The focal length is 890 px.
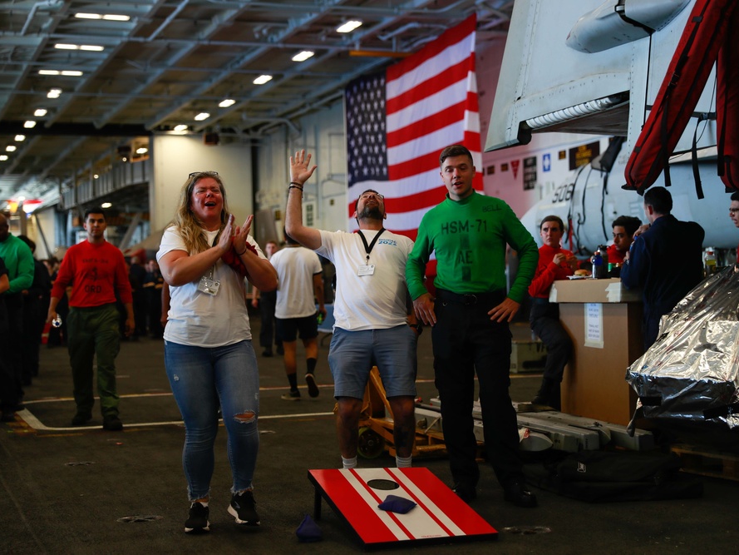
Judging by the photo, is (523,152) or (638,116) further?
(523,152)

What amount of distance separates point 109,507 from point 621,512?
288 centimetres

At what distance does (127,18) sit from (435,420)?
14461 mm

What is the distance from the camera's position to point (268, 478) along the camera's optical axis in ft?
19.1

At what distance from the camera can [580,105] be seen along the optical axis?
7.01 metres

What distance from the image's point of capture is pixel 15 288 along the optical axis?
879 cm

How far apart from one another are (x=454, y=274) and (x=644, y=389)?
1.50 m

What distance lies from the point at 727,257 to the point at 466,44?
918 centimetres

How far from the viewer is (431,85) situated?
1906 centimetres

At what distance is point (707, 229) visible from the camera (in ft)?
30.9

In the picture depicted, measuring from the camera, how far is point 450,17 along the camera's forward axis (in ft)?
60.7

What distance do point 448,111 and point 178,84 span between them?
10.7 m

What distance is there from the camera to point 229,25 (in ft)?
63.2

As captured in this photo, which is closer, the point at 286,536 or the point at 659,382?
the point at 286,536

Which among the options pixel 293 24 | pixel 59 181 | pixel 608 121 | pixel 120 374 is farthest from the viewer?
pixel 59 181

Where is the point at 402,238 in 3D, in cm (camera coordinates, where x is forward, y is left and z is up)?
(546, -20, 24)

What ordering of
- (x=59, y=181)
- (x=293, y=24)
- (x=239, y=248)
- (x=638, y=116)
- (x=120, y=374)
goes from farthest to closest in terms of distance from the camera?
1. (x=59, y=181)
2. (x=293, y=24)
3. (x=120, y=374)
4. (x=638, y=116)
5. (x=239, y=248)

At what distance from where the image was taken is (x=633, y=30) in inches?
253

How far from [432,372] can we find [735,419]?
24.8 feet

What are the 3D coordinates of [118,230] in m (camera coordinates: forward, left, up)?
(48.42, 13.63, 2.57)

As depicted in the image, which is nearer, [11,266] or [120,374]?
[11,266]

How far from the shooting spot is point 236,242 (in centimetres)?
431

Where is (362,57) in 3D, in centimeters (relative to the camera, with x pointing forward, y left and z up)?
(2318, 17, 573)
